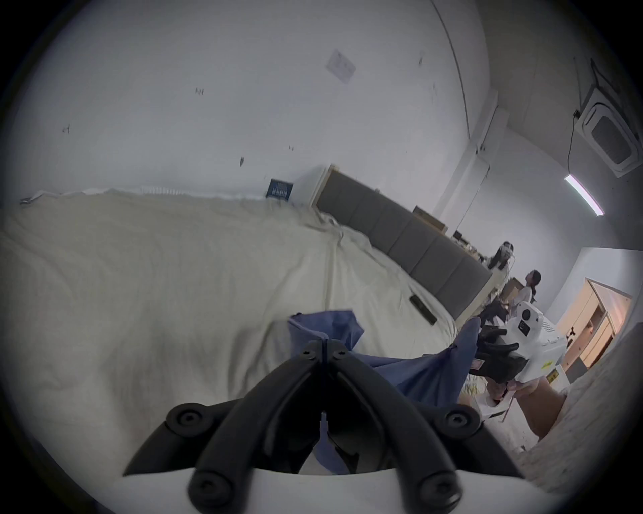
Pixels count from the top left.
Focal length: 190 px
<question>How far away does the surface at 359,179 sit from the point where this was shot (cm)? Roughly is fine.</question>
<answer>about 158 cm</answer>
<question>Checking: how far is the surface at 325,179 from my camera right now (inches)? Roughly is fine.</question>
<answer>about 48 in</answer>
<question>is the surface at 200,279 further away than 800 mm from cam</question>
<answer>nope</answer>
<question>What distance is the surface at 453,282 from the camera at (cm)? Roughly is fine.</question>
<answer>about 73 cm</answer>
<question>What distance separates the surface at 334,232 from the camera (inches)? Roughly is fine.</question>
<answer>about 36 in</answer>
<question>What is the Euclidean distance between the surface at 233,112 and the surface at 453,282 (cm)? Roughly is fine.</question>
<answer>about 129 cm</answer>
